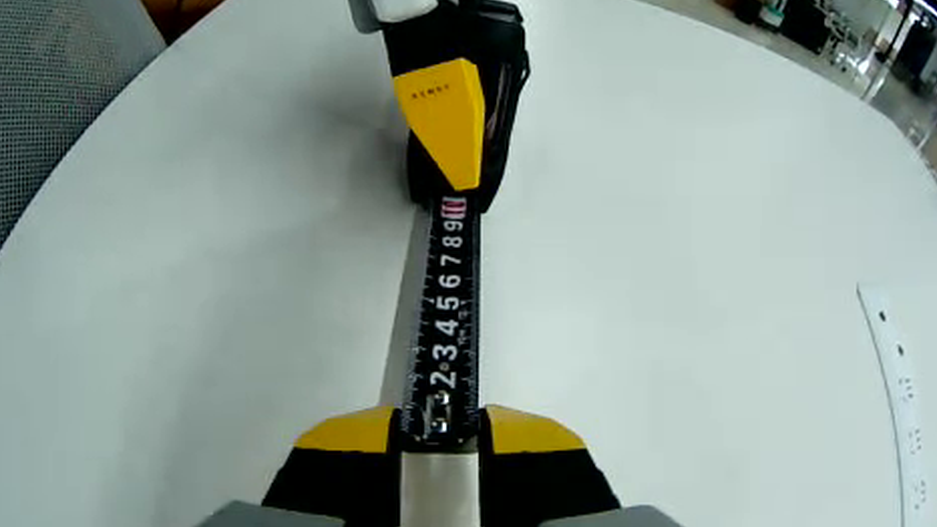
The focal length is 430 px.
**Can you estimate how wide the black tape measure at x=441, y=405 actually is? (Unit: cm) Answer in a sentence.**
I'd put it at 2.1cm.

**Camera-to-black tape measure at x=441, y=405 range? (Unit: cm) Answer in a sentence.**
Its depth is about 12.0cm.

